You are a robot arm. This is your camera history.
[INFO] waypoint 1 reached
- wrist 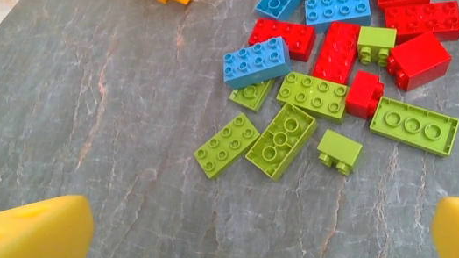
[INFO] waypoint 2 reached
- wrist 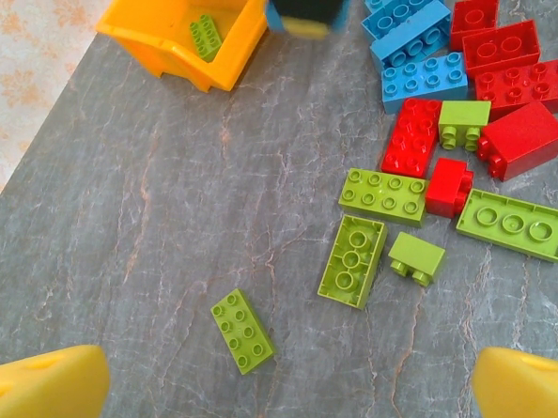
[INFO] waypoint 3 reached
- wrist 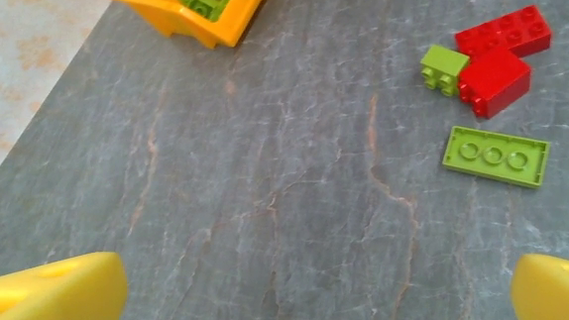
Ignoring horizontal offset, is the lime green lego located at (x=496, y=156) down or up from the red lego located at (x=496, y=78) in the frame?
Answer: down
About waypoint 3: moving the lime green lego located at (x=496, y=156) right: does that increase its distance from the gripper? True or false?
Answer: true
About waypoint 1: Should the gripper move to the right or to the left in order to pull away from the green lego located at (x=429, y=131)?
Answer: left
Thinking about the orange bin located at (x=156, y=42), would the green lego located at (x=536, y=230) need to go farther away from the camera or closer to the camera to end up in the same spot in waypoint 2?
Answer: farther
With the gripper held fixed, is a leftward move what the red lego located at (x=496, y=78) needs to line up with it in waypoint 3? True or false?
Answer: true
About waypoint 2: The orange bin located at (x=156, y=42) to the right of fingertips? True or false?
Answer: false
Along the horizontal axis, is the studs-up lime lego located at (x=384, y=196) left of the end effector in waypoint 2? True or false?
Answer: false
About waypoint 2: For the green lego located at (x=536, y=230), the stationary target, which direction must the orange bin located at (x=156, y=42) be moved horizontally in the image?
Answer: right
